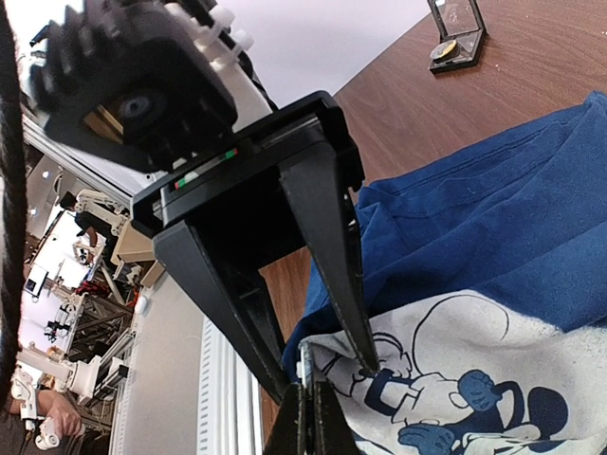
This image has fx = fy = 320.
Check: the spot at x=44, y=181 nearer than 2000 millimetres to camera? nope
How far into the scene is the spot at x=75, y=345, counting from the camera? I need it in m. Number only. 2.817
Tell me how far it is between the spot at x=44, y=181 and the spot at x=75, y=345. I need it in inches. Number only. 80.6
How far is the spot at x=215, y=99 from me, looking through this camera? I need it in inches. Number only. 2.8
